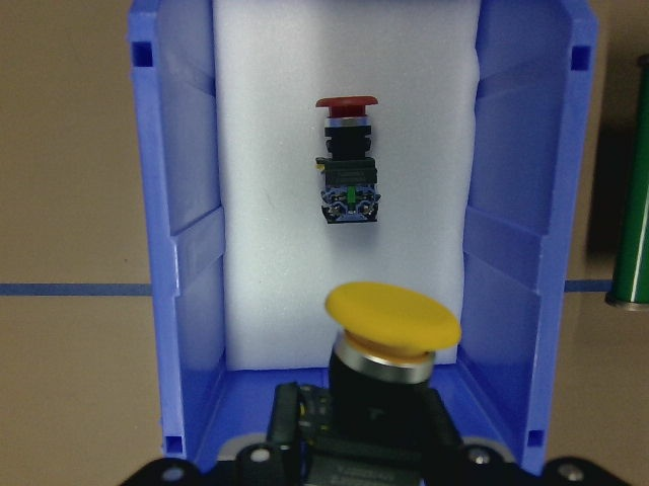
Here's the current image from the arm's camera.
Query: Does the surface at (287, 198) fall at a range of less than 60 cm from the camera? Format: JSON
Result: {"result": true}
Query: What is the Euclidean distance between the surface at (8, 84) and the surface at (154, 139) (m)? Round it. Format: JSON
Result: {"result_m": 0.20}
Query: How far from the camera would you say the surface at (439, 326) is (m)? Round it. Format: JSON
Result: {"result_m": 0.15}
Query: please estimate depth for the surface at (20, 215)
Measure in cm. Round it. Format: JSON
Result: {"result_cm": 35}
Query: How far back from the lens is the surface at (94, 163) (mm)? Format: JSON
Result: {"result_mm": 343}
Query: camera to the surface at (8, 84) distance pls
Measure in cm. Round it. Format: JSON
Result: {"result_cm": 33}
